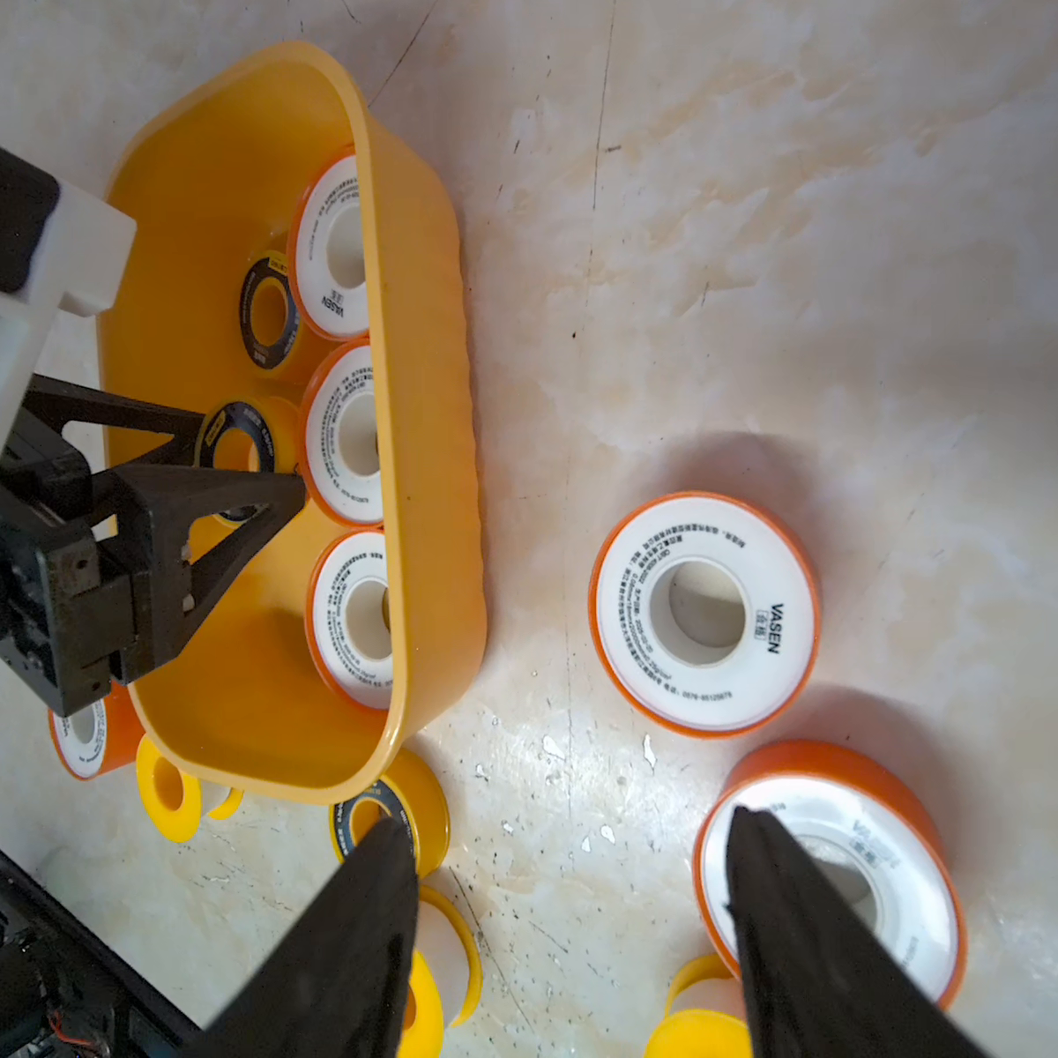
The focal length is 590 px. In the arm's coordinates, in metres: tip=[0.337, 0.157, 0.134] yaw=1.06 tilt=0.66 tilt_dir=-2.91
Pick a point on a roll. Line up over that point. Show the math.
Roll: at (701, 597)
Going straight down, the gripper lands at: (724, 690)
Error right in the picture ≈ -0.014 m
Error up in the picture ≈ 0.023 m
Picture right, in the arm's axes = (cos(yaw), sin(yaw)) = (cos(1.06), sin(1.06)) = (0.489, 0.872)
Picture up, in the arm's axes = (-sin(yaw), cos(yaw)) = (-0.872, 0.489)
Move = error right * picture right + error up * picture up = -0.014 * (0.489, 0.872) + 0.023 * (-0.872, 0.489) = (-0.027, -0.001) m
New position = tip + move = (0.337, 0.157) + (-0.027, -0.001) = (0.310, 0.156) m
Distance to move = sqrt((-0.027)^2 + (-0.001)^2) = 0.027 m
Lined up before the move (within 0.02 m)? 0.027 >= 0.02, so no
